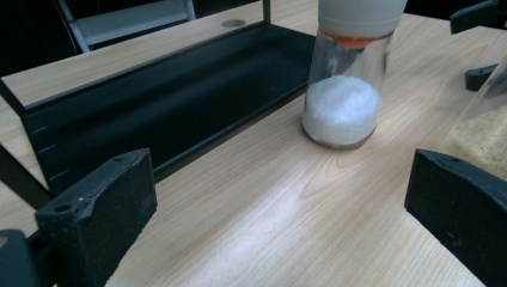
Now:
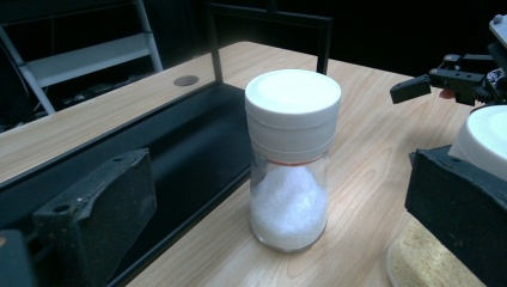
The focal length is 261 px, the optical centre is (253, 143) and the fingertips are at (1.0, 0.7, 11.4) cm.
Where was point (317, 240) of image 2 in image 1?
[366, 141]
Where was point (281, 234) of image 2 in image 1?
[335, 125]
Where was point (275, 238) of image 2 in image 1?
[328, 130]
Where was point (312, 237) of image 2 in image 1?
[363, 132]
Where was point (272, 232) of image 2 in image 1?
[326, 123]
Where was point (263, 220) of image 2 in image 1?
[318, 113]
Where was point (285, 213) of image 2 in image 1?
[340, 107]
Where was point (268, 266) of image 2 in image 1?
[318, 157]
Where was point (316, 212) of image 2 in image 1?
[370, 107]
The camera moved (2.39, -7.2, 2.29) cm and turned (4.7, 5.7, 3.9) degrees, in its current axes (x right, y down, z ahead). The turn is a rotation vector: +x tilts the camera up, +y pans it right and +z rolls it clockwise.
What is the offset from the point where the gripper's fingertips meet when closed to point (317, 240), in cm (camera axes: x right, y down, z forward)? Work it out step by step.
Match in image 1: (366, 141)
Lens distortion: small
Without the rotation = (366, 141) rotated by (-4.7, -5.7, -3.9) degrees = (337, 156)
Disparity in y = 156 − 240 = -84 px
Pixels from centre = 156 − 143 = 13 px
Depth = (focal length × move down − pixels from centre × move ahead) / disparity = (261 × (-7.2) − 13 × 2.29) / (-84) = (-1879.2 − 29.77) / (-84) = -1908.97 / (-84) = 22.7 cm
Right of the camera = (x − centre x) × depth / focal length = (317 − 253) × 22.7 / 261 = 5.6 cm
Down from the camera = (y − centre y) × depth / focal length = (240 − 143) × 22.7 / 261 = 8.4 cm
Offset = (right, down, depth) − fingertips = (5.6, 8.4, 22.7) − (1.0, 0.7, 11.4) = (4.6, 7.7, 11.3) cm
Between the fingers? no
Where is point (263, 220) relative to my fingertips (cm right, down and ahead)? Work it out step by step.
Match in image 1: (318, 113)
Lens distortion: small
Without the rotation = (318, 113) rotated by (-4.7, -5.7, -3.9) degrees = (289, 132)
Disparity in y = 132 − 220 = -88 px
Pixels from centre = 132 − 143 = -11 px
Depth = (focal length × move down − pixels from centre × move ahead) / disparity = (261 × (-7.2) − (-11) × 2.29) / (-88) = (-1879.2 − (-25.19)) / (-88) = -1854.01 / (-88) = 21.1 cm
Right of the camera = (x − centre x) × depth / focal length = (263 − 253) × 21.1 / 261 = 0.8 cm
Down from the camera = (y − centre y) × depth / focal length = (220 − 143) × 21.1 / 261 = 6.2 cm
Offset = (right, down, depth) − fingertips = (0.8, 6.2, 21.1) − (1.0, 0.7, 11.4) = (-0.2, 5.5, 9.7) cm
Between the fingers? no
